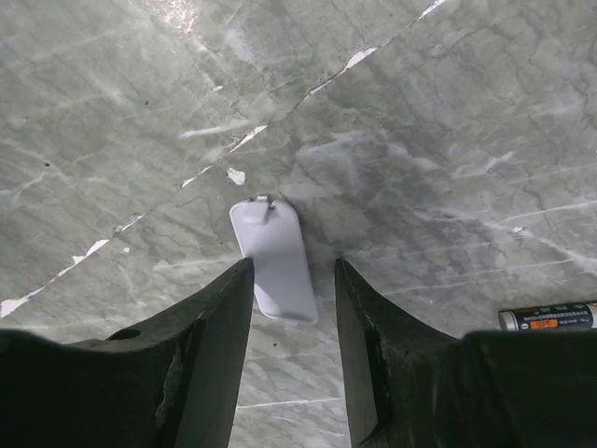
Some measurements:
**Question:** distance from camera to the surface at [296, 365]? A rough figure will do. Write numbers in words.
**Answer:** nineteen centimetres

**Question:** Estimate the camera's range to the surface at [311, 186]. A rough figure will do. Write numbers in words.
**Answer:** thirteen centimetres

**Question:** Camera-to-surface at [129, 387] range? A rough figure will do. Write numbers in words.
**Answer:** five centimetres

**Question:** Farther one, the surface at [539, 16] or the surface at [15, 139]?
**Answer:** the surface at [15, 139]

